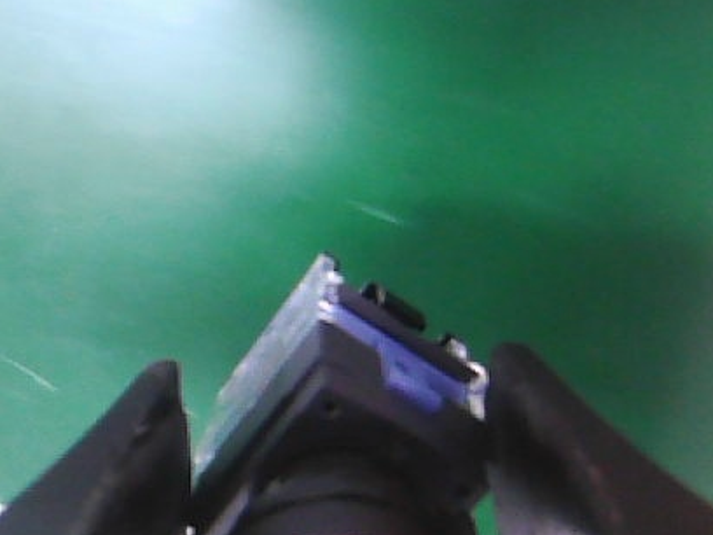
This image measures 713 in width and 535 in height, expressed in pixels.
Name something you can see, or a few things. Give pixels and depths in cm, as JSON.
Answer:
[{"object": "green belt", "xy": [91, 104], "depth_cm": 16.9}]

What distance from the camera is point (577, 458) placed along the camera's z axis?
87 mm

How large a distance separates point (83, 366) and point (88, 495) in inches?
4.41

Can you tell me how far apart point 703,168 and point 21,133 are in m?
0.138

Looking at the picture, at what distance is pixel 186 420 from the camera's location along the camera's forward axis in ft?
0.347

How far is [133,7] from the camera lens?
0.534 feet

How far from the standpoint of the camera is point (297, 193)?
0.578 feet

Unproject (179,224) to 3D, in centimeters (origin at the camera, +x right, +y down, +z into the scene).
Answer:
(-3.7, -0.9, 17.8)

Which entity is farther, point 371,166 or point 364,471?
point 371,166

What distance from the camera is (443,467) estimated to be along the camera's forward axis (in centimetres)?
10.2

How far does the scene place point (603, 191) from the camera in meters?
0.177

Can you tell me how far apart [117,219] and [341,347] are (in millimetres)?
89

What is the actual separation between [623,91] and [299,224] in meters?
0.070

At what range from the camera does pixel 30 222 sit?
178mm

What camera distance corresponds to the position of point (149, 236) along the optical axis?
7.05 inches

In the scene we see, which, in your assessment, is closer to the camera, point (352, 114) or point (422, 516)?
point (422, 516)

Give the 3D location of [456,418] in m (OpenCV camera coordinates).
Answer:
(0.012, 0.018, 0.108)

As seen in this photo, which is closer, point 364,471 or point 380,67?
point 364,471
